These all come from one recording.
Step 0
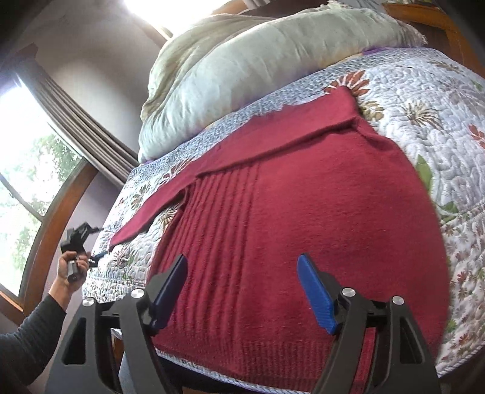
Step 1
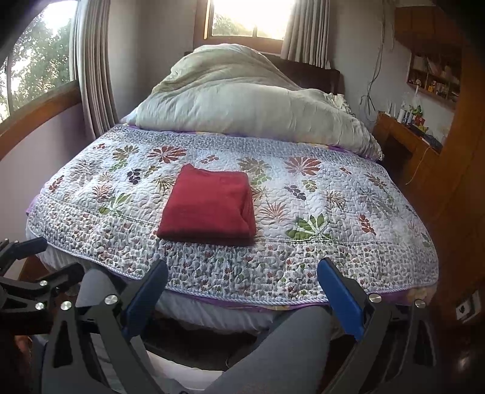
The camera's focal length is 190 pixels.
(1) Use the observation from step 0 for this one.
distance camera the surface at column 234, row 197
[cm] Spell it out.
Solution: Thirty-four centimetres
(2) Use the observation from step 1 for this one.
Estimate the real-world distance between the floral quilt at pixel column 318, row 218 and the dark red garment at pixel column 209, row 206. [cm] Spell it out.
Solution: Thirty-one centimetres
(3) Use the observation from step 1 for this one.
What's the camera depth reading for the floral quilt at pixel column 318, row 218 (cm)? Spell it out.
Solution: Fifty-one centimetres
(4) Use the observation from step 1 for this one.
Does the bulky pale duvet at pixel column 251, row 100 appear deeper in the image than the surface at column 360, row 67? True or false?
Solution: False
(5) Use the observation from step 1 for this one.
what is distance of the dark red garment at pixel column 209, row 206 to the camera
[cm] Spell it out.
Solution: Forty-seven centimetres
